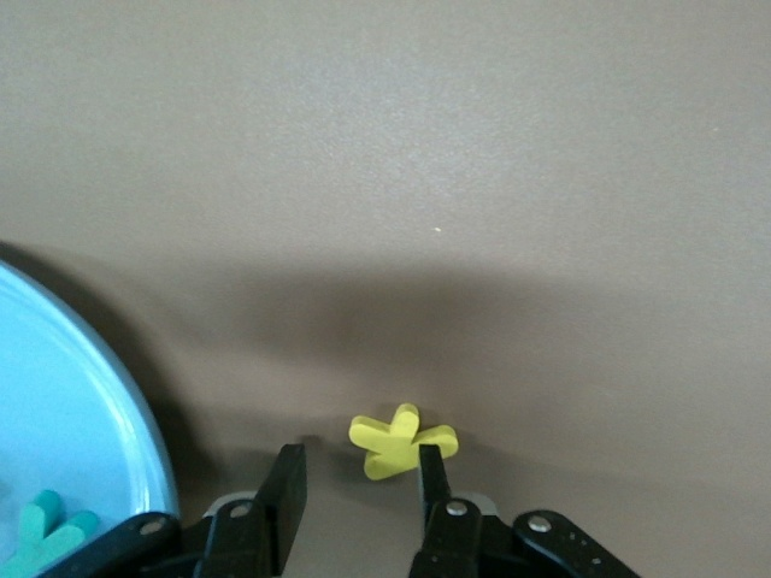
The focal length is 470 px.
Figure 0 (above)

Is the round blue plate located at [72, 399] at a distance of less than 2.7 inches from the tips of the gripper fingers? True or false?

False.

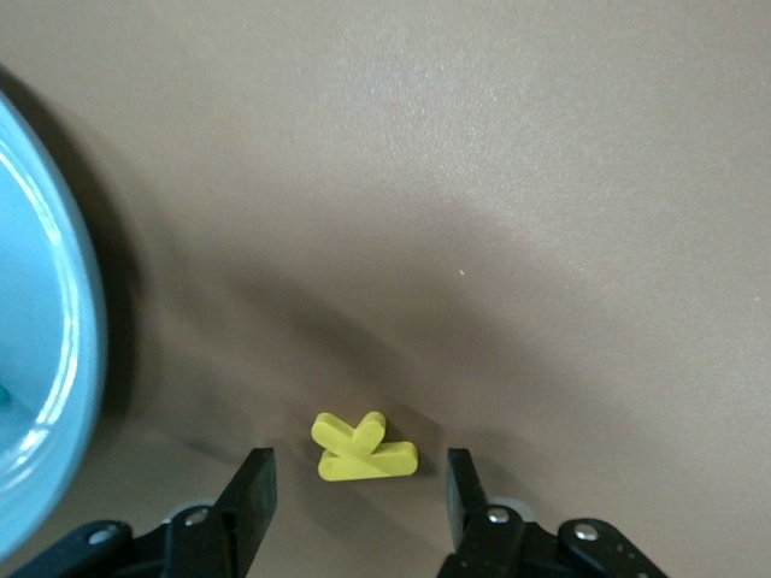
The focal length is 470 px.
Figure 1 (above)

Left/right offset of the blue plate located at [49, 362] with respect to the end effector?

4.1 inches to the left.

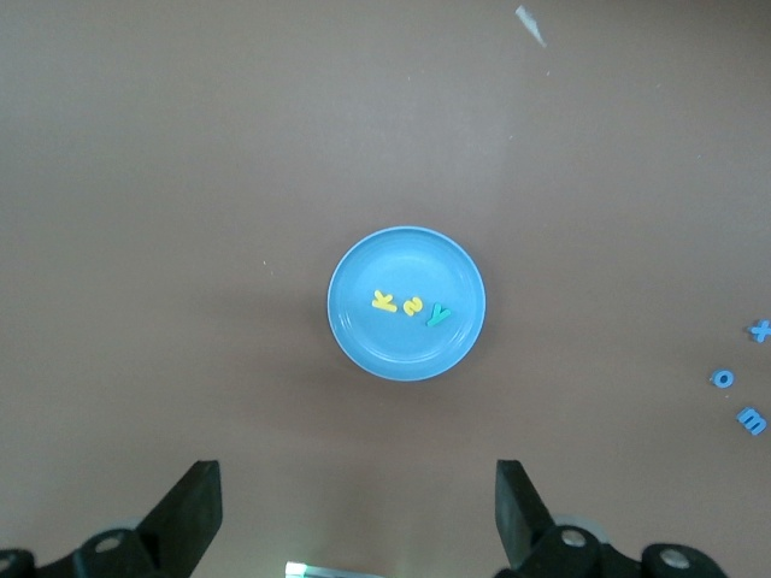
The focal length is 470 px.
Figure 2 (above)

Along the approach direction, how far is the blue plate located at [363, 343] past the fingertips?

17.5 inches.

